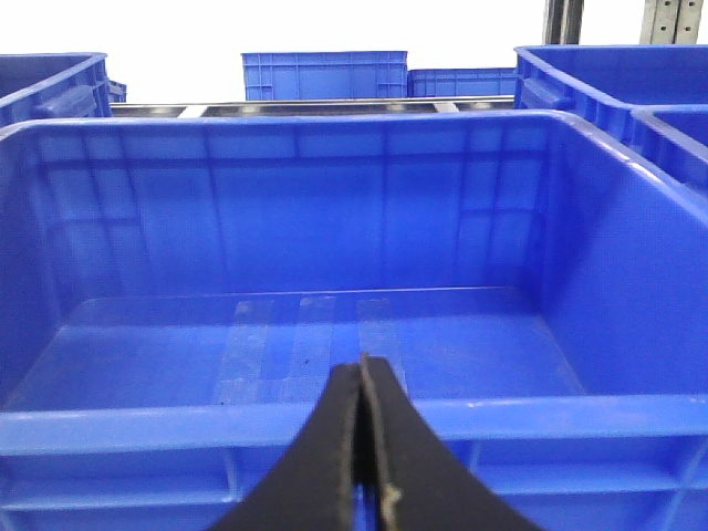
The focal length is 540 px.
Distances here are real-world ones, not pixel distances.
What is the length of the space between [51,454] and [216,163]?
0.28 m

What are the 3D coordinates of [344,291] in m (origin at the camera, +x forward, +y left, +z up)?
(0.450, 0.012, -0.031)

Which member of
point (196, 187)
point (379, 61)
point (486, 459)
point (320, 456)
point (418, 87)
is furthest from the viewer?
point (418, 87)

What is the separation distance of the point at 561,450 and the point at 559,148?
280 mm

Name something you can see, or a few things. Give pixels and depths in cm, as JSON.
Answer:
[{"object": "empty box", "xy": [254, 423], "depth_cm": 14.7}]

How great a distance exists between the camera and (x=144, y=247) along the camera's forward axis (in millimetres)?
426

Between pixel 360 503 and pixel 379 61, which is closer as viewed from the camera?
pixel 360 503

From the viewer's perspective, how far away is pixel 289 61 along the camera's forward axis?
1.03 m

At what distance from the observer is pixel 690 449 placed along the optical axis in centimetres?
17.2

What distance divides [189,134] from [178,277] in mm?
119

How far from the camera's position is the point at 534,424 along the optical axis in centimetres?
15.6

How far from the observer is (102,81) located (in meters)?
0.64

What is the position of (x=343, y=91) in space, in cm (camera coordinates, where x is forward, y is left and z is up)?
(105.1, 2.9, 31.5)

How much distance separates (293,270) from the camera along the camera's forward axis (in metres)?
0.44

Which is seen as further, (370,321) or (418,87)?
(418,87)

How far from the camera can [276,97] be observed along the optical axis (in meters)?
1.06

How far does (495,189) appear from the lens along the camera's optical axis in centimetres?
42.1

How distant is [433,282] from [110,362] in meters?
0.25
